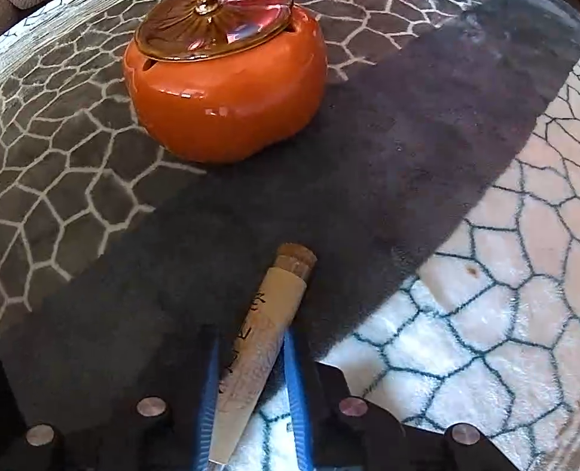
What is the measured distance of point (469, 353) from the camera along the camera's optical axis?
0.121 metres

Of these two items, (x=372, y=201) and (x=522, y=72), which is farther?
(x=522, y=72)

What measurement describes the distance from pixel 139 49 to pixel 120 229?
0.257 feet

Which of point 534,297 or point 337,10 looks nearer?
point 534,297

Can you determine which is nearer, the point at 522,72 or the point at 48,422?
the point at 48,422

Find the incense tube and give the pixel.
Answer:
(266,328)

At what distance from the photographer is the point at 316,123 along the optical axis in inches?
6.79

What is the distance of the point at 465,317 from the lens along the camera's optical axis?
0.127 metres

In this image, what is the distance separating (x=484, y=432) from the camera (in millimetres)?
107

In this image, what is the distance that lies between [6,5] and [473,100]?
0.903 metres

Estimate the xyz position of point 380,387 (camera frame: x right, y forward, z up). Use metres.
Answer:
(0.032, 0.118, -0.052)

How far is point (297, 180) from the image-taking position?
0.158 m

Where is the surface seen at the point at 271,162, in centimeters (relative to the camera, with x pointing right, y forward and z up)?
(-0.8, 16.3, 3.3)

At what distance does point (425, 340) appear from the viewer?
124 mm

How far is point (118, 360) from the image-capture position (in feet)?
0.413

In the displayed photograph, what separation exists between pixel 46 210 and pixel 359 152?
0.158 meters

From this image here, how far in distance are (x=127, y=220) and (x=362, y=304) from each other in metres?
0.106

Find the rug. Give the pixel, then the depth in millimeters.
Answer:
(525, 321), 124 millimeters

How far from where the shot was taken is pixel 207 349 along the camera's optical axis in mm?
101
